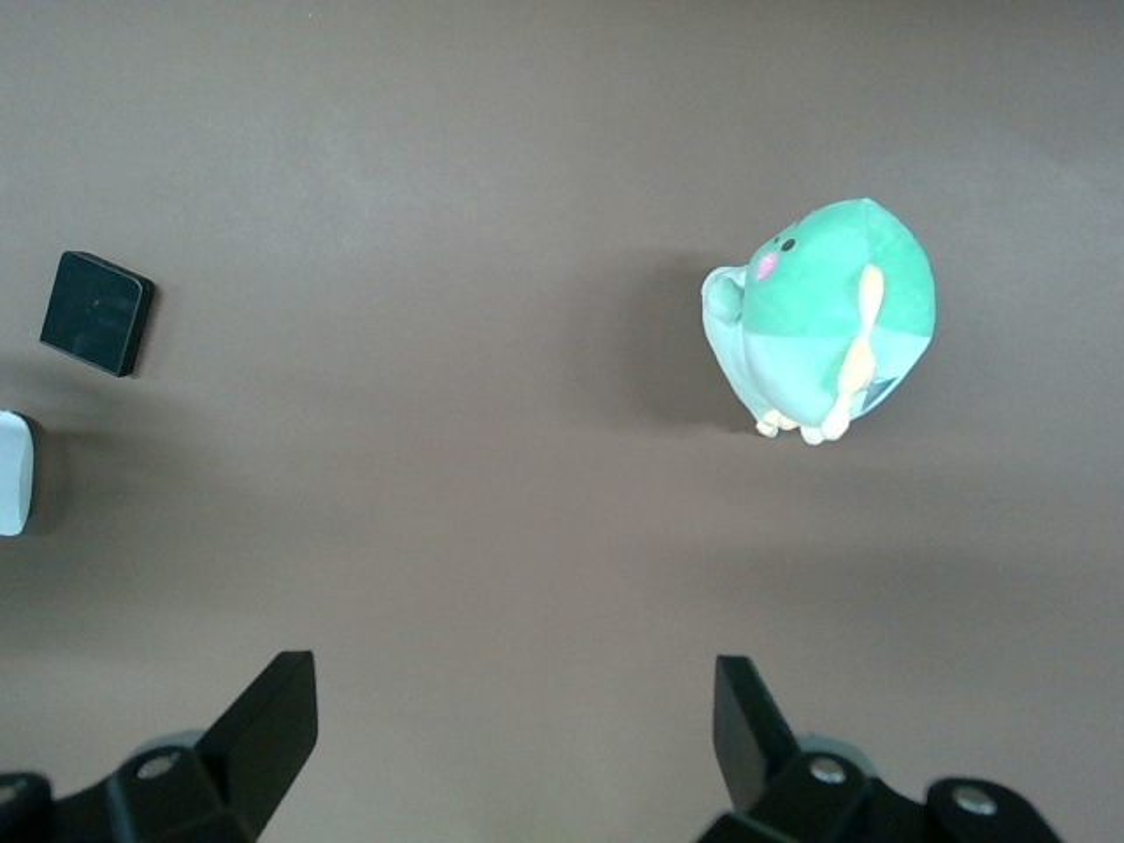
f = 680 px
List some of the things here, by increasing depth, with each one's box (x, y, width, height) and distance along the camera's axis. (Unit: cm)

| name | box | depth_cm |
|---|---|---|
| green plush toy | [702, 198, 234, 246] | 35.5 |
| black rectangular box | [40, 251, 115, 127] | 55.2 |
| white plastic object | [0, 411, 33, 125] | 56.5 |

